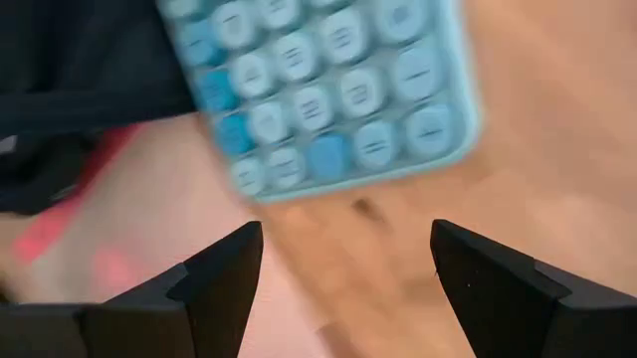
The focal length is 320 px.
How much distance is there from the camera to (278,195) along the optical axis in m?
0.168

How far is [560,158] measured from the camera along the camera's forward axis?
11.6 centimetres

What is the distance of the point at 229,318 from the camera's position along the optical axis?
0.078 meters

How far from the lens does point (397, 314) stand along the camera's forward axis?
170 mm

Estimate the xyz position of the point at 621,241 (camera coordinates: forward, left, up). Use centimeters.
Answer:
(11.6, -11.0, -2.2)

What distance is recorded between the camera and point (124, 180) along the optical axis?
0.782ft

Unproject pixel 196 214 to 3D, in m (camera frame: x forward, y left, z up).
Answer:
(0.215, 0.081, -0.023)

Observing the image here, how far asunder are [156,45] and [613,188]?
0.202 metres

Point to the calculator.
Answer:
(318,89)

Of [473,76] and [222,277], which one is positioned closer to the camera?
[222,277]

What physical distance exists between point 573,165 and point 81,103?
217mm

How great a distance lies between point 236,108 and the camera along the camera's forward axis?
15.7cm

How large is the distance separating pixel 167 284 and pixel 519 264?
7.6cm

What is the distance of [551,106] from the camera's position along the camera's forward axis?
112 millimetres

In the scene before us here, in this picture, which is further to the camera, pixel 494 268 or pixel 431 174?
pixel 431 174

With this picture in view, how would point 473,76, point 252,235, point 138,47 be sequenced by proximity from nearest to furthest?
point 252,235 < point 473,76 < point 138,47

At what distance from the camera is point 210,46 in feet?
0.493

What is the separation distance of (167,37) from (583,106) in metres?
0.178
